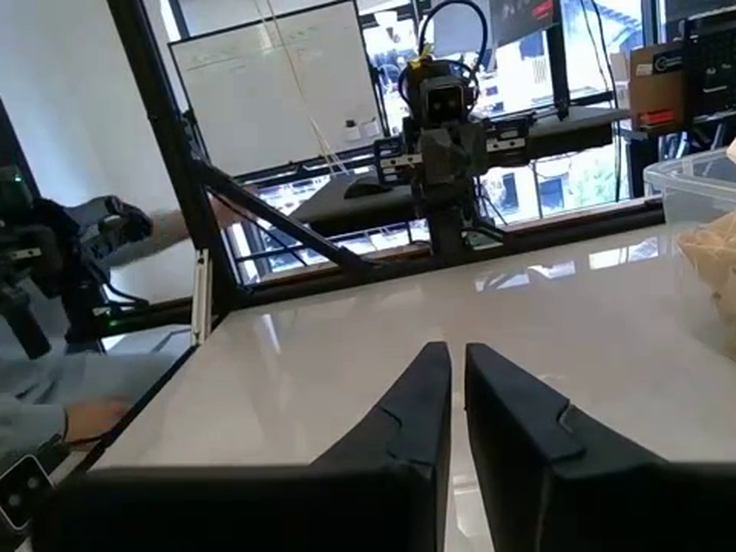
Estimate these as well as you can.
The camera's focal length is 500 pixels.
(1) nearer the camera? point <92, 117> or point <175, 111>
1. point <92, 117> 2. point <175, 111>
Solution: 2. point <175, 111>
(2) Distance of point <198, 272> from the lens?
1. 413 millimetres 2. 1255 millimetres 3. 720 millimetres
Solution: 3. 720 millimetres
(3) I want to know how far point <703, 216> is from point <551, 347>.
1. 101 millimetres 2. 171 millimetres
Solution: 2. 171 millimetres
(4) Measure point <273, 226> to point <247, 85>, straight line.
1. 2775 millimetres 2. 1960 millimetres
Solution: 1. 2775 millimetres
